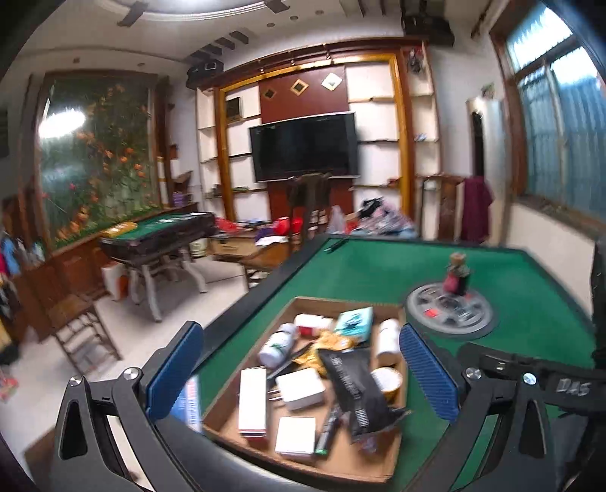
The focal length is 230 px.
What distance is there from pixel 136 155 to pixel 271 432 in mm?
3363

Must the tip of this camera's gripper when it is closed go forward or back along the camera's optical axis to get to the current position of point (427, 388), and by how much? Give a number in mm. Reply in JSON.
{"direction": "back", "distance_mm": 58}

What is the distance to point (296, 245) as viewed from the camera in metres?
1.428

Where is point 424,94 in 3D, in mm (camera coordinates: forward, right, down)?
(1621, 1178, -1544)

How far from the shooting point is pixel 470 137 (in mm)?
1476

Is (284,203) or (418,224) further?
(284,203)

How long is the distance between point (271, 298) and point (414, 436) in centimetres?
39.9

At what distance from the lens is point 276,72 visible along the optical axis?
2084mm

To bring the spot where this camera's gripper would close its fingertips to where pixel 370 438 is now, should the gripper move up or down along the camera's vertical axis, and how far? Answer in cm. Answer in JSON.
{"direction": "down", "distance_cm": 16.2}

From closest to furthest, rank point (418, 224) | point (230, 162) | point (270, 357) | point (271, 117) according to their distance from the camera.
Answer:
point (270, 357)
point (418, 224)
point (271, 117)
point (230, 162)

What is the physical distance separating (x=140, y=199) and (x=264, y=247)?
213.0 centimetres

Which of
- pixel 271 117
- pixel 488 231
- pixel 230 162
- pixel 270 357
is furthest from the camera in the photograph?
pixel 230 162

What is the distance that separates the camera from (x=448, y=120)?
1.613 metres

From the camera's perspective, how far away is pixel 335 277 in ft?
1.929

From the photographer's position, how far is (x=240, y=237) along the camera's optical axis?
2555 millimetres

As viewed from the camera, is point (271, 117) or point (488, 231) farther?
point (271, 117)

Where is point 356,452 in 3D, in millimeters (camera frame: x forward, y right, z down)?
(177, 59, 211)

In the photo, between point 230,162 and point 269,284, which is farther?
point 230,162

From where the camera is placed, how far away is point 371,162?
2189 mm

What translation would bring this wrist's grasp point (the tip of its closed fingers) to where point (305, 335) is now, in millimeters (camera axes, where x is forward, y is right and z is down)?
(246, 6, 101)

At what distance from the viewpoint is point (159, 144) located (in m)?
2.671

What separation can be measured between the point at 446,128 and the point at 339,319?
7.330 ft

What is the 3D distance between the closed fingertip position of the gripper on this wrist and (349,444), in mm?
189

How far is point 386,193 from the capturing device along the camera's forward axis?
2.246 meters

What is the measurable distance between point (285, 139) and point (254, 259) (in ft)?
4.976

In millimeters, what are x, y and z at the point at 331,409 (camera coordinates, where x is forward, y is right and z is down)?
(227, 35, 181)

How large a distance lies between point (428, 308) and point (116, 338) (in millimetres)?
2071
